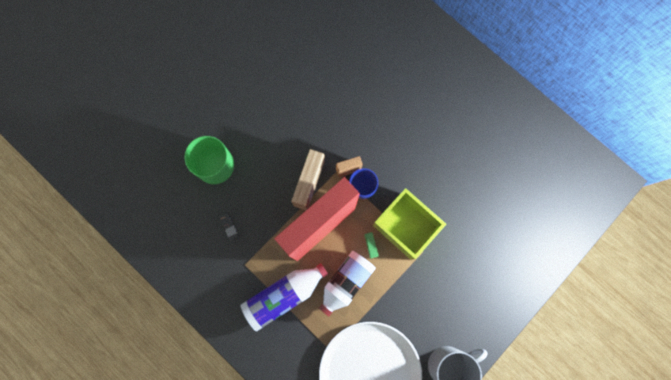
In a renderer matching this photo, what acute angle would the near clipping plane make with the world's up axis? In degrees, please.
80
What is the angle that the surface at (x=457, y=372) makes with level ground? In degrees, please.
0
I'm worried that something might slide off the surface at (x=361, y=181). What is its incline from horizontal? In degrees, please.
1
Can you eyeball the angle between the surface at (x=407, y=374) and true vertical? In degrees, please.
87
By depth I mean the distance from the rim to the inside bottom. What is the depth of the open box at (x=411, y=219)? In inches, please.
2.4
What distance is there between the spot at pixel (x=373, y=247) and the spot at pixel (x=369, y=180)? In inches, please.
6.4
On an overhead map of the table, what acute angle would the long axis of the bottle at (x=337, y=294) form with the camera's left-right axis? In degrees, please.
53
